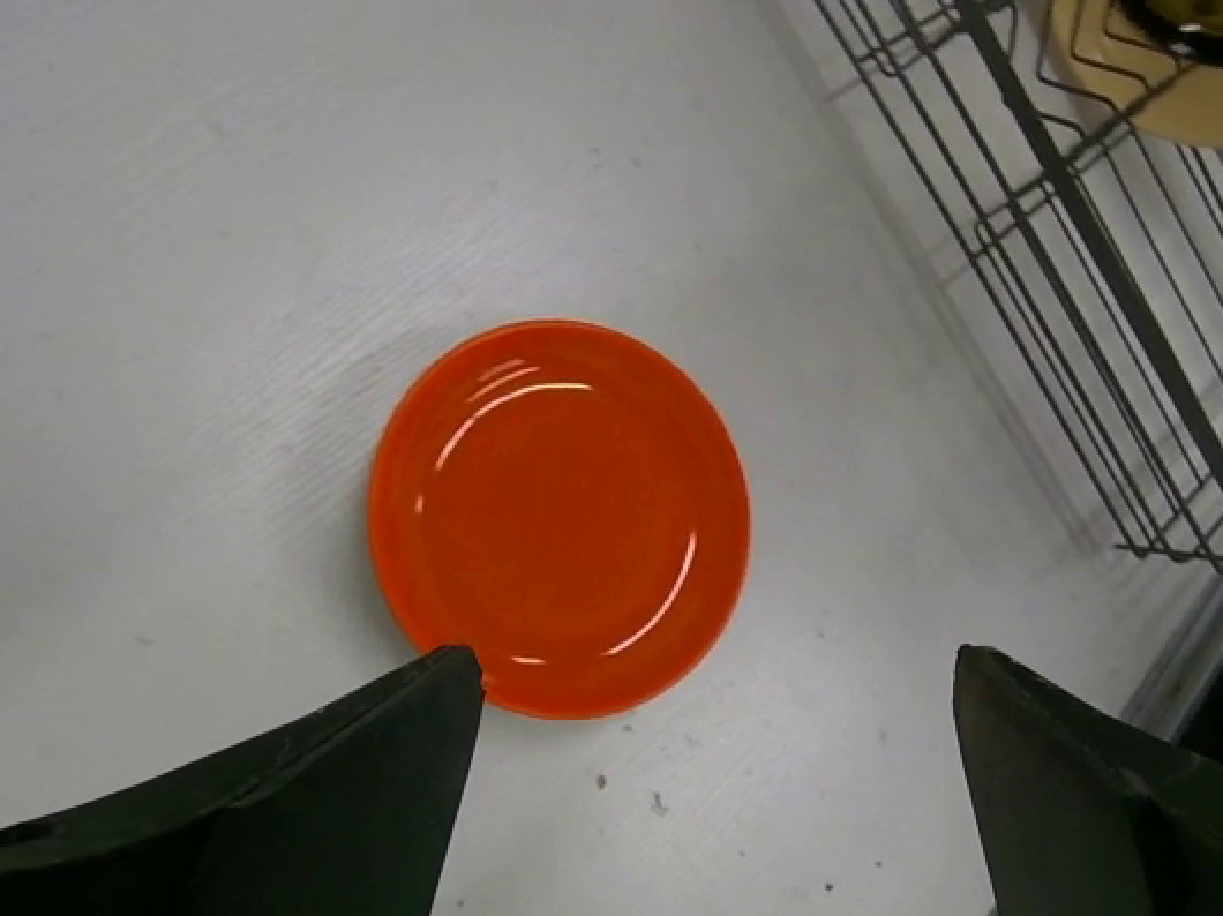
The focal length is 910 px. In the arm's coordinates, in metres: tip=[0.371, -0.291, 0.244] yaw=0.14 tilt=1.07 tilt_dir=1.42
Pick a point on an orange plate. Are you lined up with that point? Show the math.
Orange plate: pixel (561, 497)
Going straight down, the gripper lands at: (469, 668)
Gap right in the image ≈ 0.032 m
Gap up in the image ≈ 0.067 m
Image right, in the arm's axes = (cos(yaw), sin(yaw)) = (cos(0.14), sin(0.14)) = (0.990, 0.140)
Image up, in the arm's axes = (-sin(yaw), cos(yaw)) = (-0.140, 0.990)
Move = gap right × image right + gap up × image up = 0.032 × (0.990, 0.140) + 0.067 × (-0.140, 0.990) = (0.022, 0.071) m
Target = tip + move = (0.371, -0.291) + (0.022, 0.071) = (0.393, -0.220) m
Distance to move = √(0.022² + 0.071²) = 0.074 m
Lined up (within 0.02 m)? 0.074 ≥ 0.02, so no
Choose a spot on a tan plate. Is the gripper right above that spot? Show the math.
Tan plate: pixel (1217, 104)
Going straight down, the gripper lands at: (469, 668)
Gap right in the image ≈ 0.321 m
Gap up in the image ≈ 0.263 m
Image right, in the arm's axes = (cos(yaw), sin(yaw)) = (cos(0.14), sin(0.14)) = (0.990, 0.140)
Image up, in the arm's axes = (-sin(yaw), cos(yaw)) = (-0.140, 0.990)
Move = gap right × image right + gap up × image up = 0.321 × (0.990, 0.140) + 0.263 × (-0.140, 0.990) = (0.281, 0.305) m
Target = tip + move = (0.371, -0.291) + (0.281, 0.305) = (0.652, 0.014) m
Distance to move = √(0.281² + 0.305²) = 0.415 m
Lined up (within 0.02 m)? 0.415 ≥ 0.02, so no
